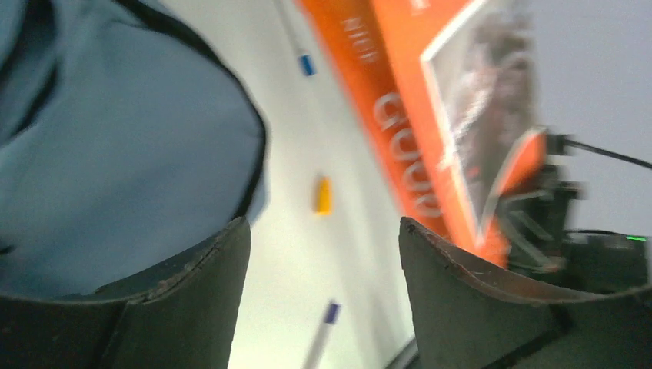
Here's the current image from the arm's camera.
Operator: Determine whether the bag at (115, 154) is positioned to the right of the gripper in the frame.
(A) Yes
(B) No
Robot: B
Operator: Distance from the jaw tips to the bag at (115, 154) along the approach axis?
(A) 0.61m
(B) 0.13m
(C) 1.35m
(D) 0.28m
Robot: B
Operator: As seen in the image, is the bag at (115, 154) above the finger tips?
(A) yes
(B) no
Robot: A
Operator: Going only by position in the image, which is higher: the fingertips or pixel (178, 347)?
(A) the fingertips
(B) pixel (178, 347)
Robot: A
